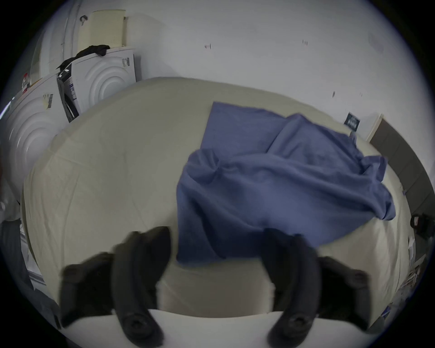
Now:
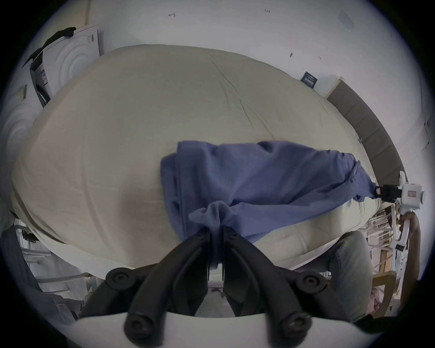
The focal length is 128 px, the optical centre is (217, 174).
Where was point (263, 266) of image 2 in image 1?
on the gripper
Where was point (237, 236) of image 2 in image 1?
on the gripper
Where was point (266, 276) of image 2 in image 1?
on the gripper
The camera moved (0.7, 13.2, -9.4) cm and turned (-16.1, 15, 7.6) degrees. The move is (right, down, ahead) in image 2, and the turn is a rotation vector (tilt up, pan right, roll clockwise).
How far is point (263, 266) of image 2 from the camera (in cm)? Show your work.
Same point in image 1: it moves with the camera, so can't triangulate
Depth ≈ 5.5 cm
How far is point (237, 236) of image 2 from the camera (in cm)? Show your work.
Same point in image 1: it moves with the camera, so can't triangulate
Depth ≈ 8.7 cm
